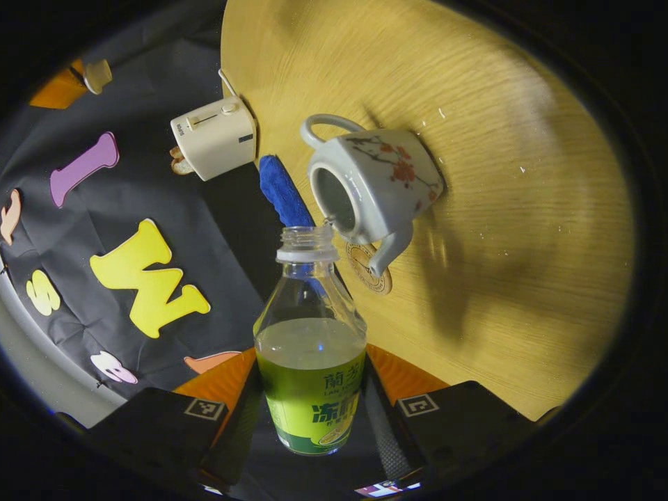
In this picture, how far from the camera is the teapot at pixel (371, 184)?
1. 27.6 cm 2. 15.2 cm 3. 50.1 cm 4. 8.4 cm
4.
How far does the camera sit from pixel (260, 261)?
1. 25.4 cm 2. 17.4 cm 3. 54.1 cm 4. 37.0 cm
3.
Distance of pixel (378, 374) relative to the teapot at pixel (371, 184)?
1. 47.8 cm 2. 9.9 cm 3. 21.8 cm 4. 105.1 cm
2.
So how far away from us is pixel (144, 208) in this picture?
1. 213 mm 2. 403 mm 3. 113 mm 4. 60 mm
2.
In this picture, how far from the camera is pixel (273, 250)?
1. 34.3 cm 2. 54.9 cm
2.
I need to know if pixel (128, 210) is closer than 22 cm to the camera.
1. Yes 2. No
2.
